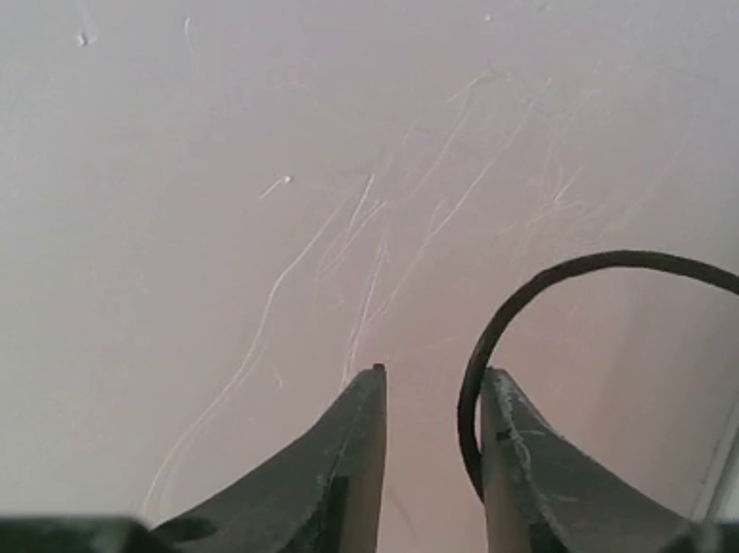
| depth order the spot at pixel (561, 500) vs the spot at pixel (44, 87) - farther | spot at pixel (44, 87) |
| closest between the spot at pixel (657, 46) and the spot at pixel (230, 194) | spot at pixel (230, 194) |
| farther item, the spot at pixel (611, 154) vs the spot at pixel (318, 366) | spot at pixel (611, 154) |
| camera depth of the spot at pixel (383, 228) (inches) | 14.4 |
